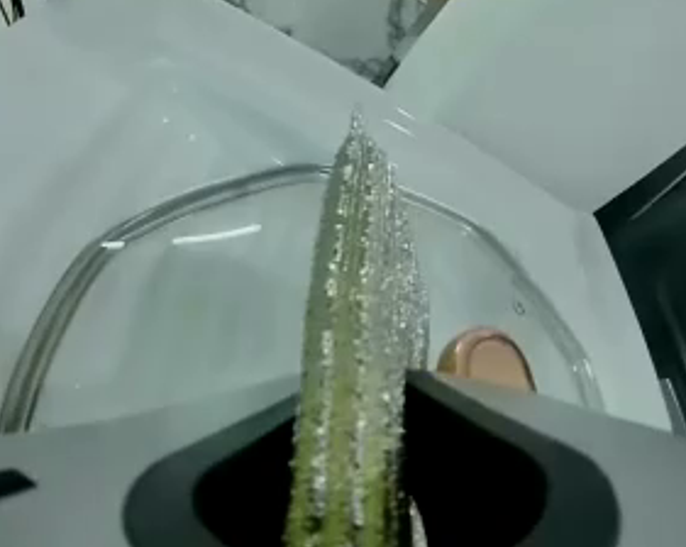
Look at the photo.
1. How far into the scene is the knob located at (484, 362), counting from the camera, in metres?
0.115 metres
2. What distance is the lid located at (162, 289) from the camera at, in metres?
0.151 metres
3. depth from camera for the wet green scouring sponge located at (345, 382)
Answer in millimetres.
76 millimetres
